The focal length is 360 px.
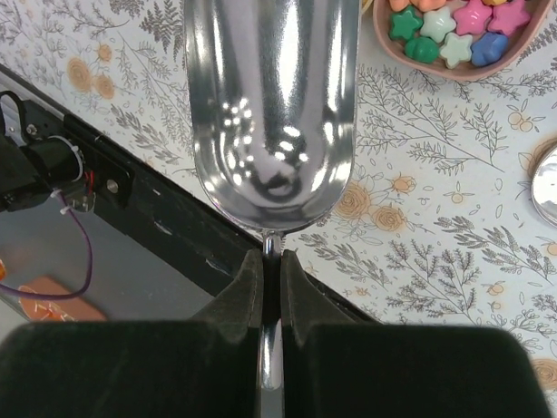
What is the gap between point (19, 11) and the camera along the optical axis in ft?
1.412

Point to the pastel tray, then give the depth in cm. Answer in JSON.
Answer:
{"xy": [459, 72], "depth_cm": 25.2}

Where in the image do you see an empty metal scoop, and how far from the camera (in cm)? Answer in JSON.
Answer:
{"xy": [270, 100], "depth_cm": 11.2}

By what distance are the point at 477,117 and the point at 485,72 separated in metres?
0.055

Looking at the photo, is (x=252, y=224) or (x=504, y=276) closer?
(x=252, y=224)

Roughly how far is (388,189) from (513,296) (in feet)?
0.506

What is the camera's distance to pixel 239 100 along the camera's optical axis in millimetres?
112

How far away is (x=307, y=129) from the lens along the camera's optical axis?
11.6 centimetres

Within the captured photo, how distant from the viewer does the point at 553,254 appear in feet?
0.987

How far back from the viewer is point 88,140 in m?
0.472

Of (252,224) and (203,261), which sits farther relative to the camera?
(203,261)

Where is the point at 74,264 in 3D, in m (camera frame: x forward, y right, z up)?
(0.621, -0.359, -0.097)

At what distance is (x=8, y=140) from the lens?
406mm

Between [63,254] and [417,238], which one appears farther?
[63,254]

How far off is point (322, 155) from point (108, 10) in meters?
0.378

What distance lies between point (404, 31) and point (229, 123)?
210 millimetres

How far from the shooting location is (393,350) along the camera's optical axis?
33 millimetres

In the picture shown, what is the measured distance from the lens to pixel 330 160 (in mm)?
122

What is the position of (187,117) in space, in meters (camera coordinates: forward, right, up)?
(0.395, -0.101, 0.102)
